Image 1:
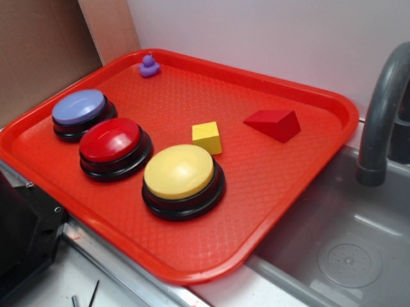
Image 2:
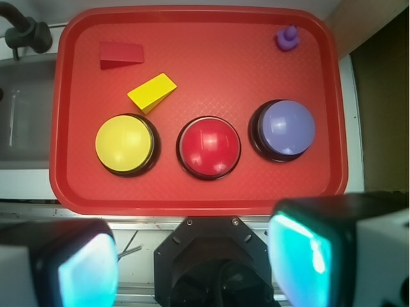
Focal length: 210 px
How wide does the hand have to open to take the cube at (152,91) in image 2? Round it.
0.03 m
